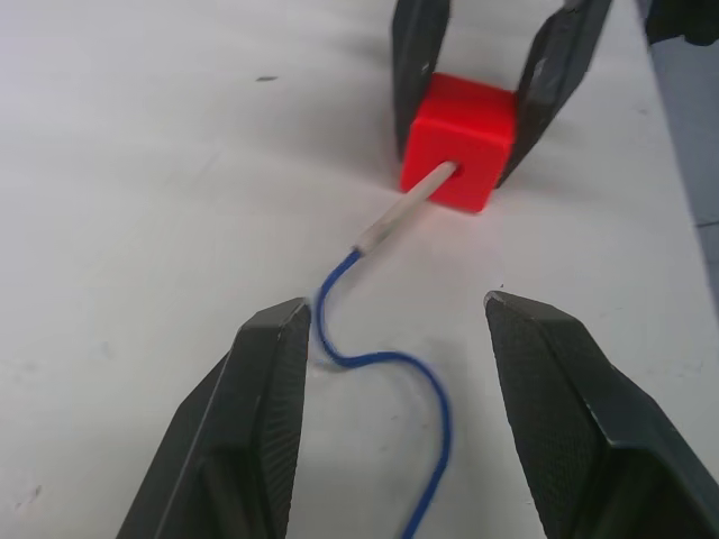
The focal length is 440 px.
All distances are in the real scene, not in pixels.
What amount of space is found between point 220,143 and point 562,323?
0.12 metres

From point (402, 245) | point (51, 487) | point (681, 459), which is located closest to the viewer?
point (681, 459)

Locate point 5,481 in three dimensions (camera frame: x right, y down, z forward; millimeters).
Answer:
(-75, 45, 92)

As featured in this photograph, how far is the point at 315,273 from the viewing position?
125 mm

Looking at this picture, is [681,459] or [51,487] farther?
[51,487]

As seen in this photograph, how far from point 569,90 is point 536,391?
9.7 centimetres

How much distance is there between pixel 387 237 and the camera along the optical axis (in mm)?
135

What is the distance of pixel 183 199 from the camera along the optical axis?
0.14m

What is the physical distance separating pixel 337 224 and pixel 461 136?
0.04 m

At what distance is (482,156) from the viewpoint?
130mm

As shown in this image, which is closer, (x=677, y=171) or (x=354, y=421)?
(x=354, y=421)

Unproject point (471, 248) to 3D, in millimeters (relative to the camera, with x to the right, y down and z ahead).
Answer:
(34, -6, 137)

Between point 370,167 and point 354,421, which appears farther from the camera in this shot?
point 370,167

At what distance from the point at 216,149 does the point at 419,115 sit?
6.9 cm

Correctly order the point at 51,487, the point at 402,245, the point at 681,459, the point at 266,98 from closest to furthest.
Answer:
the point at 681,459 < the point at 51,487 < the point at 402,245 < the point at 266,98

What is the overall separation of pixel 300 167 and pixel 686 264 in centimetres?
13.1

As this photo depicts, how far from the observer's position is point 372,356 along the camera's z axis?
0.11 meters

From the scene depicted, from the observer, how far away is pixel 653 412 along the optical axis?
0.06 meters

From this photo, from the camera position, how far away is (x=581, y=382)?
6.3cm

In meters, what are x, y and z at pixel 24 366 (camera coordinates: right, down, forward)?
(-0.082, 0.024, 0.106)

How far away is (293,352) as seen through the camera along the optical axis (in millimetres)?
77

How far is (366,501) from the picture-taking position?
9.5 centimetres

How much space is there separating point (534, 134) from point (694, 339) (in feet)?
0.25
